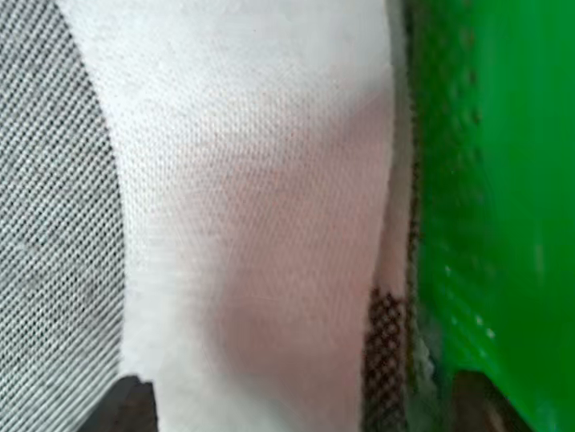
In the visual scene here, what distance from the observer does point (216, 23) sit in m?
0.105

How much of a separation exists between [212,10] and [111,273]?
7.1cm

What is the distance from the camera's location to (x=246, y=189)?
0.389 feet

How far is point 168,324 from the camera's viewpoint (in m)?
0.137

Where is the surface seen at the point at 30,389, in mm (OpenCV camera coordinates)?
(-71, 43, 162)

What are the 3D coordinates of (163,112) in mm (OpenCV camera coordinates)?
(-28, -22, 119)

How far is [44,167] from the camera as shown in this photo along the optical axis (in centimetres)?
13.7

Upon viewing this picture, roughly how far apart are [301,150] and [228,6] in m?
0.031

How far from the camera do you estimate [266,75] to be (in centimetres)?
10.8

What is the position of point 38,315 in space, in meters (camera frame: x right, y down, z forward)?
(-0.067, 0.023, 0.154)

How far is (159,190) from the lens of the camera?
0.128 metres

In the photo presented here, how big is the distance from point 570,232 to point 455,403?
0.111 feet

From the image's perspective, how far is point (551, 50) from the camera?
0.086 meters

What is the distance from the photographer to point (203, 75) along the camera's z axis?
112mm

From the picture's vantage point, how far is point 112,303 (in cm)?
14.6
